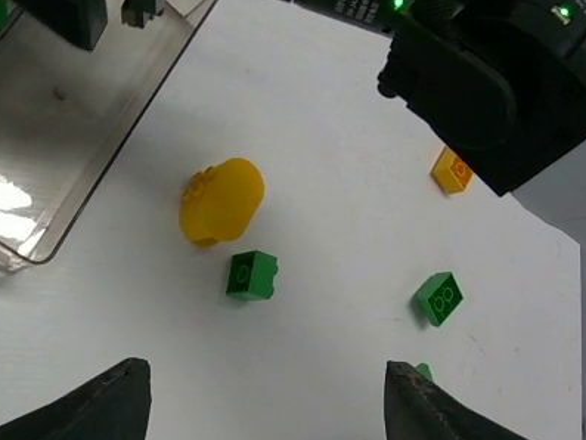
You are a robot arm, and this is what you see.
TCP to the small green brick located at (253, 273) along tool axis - 196mm
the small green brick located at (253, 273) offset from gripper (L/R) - left: 19mm
